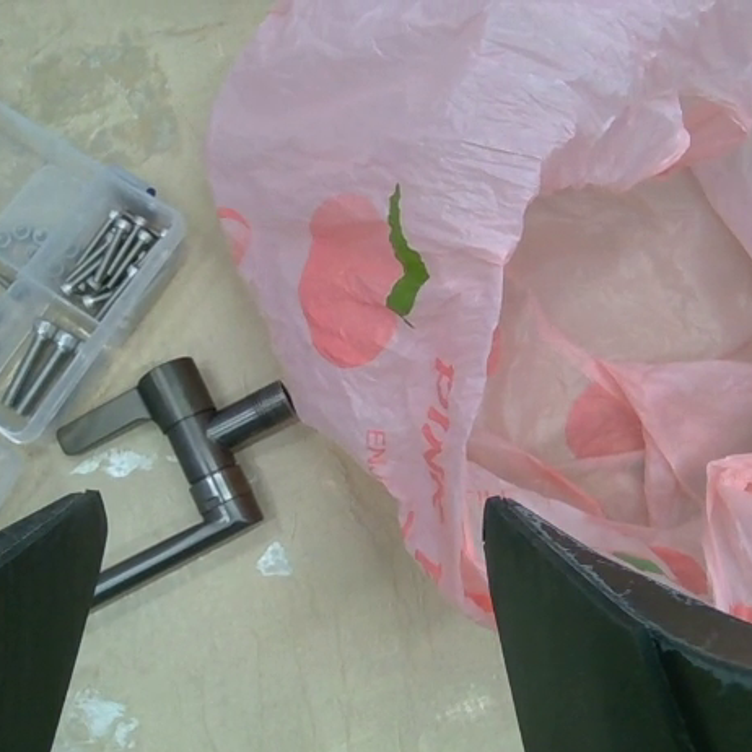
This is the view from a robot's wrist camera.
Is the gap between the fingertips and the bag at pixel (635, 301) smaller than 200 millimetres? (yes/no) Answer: No
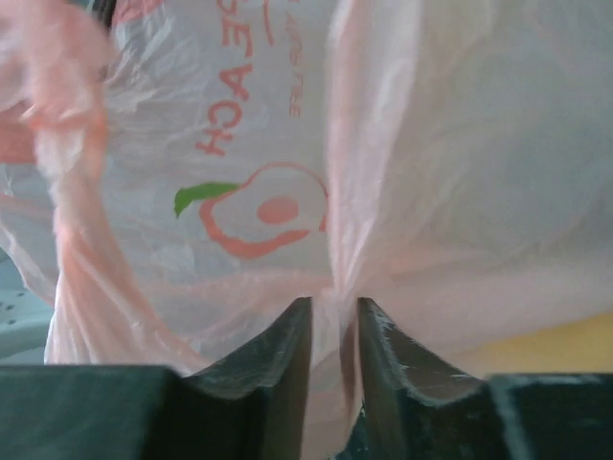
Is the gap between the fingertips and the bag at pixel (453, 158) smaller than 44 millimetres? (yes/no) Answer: No
